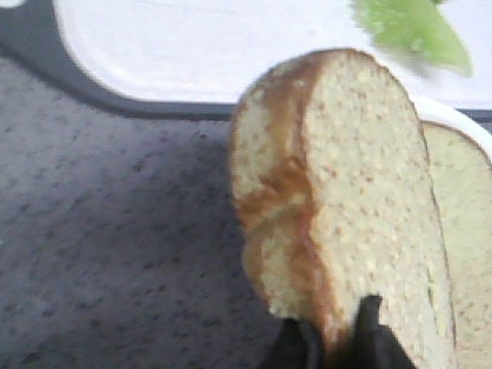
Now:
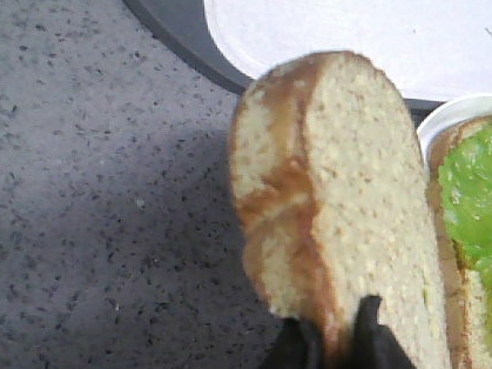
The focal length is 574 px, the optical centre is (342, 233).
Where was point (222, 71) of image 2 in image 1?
[88, 88]
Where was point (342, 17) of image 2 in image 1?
[230, 21]
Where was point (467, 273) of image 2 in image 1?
hidden
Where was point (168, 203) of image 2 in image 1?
[23, 244]
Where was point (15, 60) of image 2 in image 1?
out of view
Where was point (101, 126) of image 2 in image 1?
out of view
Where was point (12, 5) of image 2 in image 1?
out of view
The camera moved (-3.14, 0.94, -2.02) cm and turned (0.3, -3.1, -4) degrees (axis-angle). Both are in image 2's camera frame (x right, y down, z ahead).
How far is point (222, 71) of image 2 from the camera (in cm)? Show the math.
Match in image 1: (88, 88)
Lens distortion: small
Without the rotation = (88, 88) rotated by (-0.3, 3.1, 4) degrees = (135, 78)
Disparity in x = 135 − 222 = -87 px
Pixels from centre = 135 − 342 = -207 px
Depth = (focal length × move right − pixels from centre × move ahead) ÷ disparity = (574 × (-3.14) − (-207) × (-2.02)) ÷ (-87) = (-1802.36 − 418.14) ÷ (-87) = -2220.5 ÷ (-87) = 25.5 cm
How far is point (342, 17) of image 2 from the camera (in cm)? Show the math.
Match in image 1: (230, 21)
Lens distortion: small
Without the rotation = (230, 21) rotated by (-0.3, 3.1, 4) degrees = (277, 20)
Disparity in x = 277 − 342 = -65 px
Pixels from centre = 277 − 342 = -65 px
Depth = (focal length × move right − pixels from centre × move ahead) ÷ disparity = (574 × (-3.14) − (-65) × (-2.02)) ÷ (-65) = (-1802.36 − 131.3) ÷ (-65) = -1933.66 ÷ (-65) = 29.7 cm
